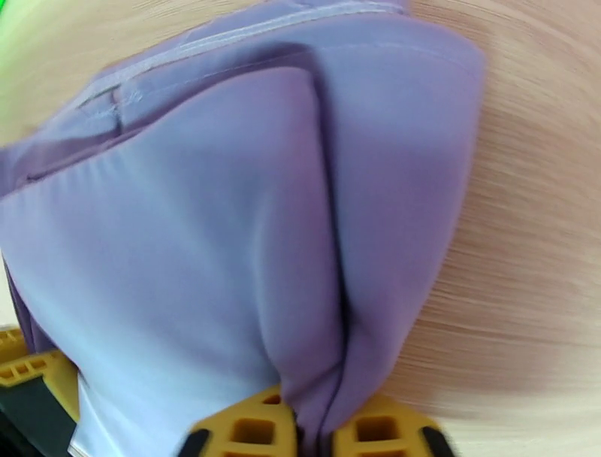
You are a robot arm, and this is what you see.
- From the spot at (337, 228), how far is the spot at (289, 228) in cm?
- 1.0 cm
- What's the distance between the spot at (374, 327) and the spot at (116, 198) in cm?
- 8.8 cm
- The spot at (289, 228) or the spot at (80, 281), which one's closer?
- The spot at (289, 228)
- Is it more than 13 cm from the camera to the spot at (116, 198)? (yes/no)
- No
